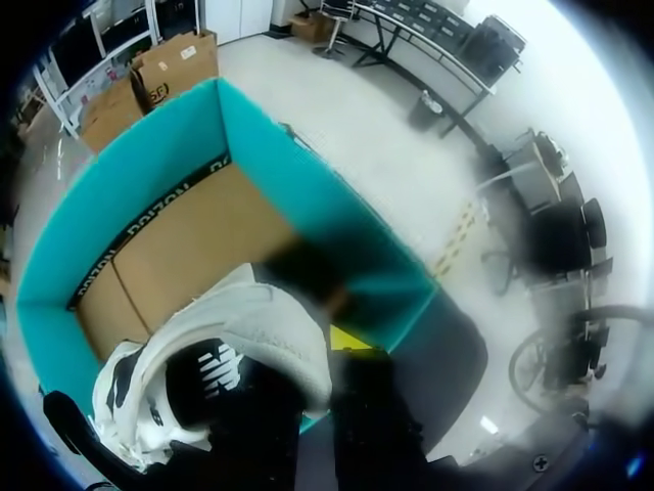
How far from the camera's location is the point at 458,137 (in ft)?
5.619

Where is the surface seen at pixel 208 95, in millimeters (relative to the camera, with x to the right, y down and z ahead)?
(-117, -159, 163)

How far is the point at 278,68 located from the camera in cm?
143.1

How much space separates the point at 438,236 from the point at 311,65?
189.3 centimetres

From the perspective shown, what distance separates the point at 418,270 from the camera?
0.141 metres

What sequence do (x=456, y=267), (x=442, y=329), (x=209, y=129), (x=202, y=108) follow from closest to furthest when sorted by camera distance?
(x=202, y=108), (x=209, y=129), (x=442, y=329), (x=456, y=267)

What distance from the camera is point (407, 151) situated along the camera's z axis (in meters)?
1.460

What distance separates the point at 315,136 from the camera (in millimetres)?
1307

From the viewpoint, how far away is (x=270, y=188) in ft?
0.827

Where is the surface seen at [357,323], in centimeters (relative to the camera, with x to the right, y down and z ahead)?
(4.0, 8.3, 22.0)

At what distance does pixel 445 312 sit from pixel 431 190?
1.367 meters

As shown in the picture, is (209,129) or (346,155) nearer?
(209,129)

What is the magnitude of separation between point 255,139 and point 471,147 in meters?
2.492

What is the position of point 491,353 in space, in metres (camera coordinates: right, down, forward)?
(1.399, 0.872, 1.187)

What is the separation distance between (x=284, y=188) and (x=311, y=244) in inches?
3.36

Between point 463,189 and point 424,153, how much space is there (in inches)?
18.27

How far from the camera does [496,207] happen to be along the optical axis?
1.568 metres

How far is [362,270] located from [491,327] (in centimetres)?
179.7

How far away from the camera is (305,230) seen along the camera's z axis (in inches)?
10.14

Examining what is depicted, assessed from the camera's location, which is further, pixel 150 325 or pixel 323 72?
pixel 323 72

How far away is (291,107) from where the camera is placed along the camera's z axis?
1332mm

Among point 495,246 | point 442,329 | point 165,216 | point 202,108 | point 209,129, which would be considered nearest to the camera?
point 202,108

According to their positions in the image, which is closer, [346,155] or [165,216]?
[165,216]
